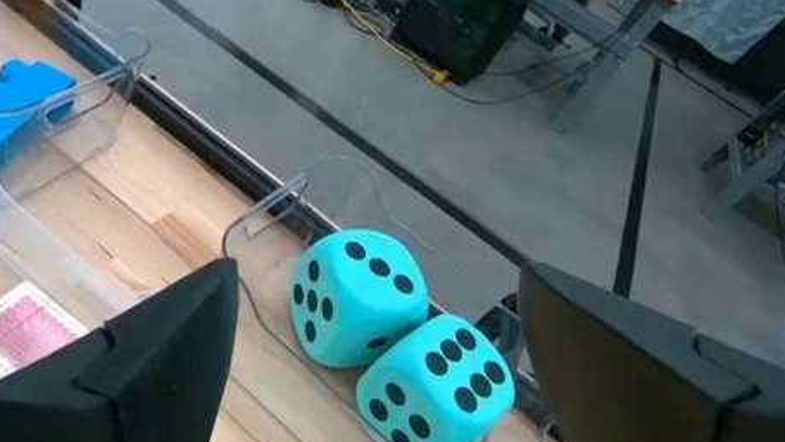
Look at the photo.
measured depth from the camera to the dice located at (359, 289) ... 397 mm.
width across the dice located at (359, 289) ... 104 mm.
